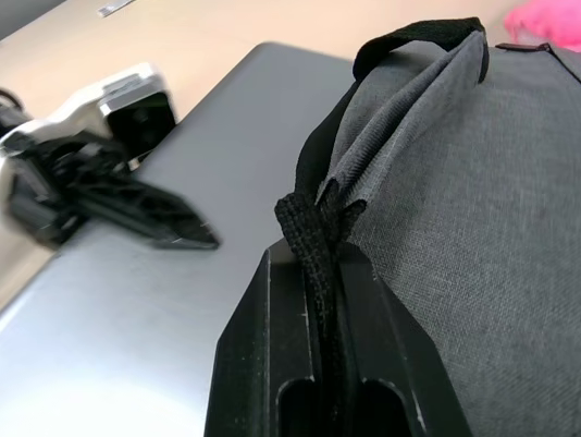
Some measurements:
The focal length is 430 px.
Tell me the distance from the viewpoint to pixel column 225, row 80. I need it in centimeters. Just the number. 27.8
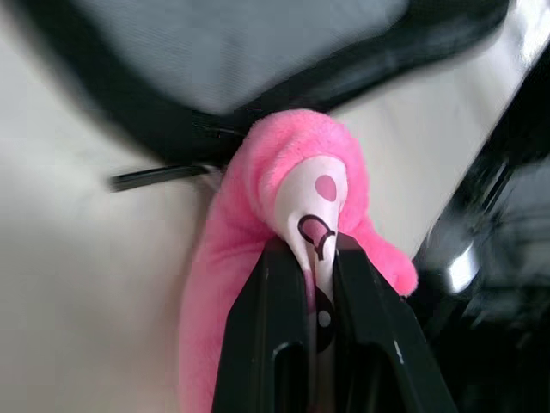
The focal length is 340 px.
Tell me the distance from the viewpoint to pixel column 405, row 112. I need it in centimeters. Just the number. 19.9
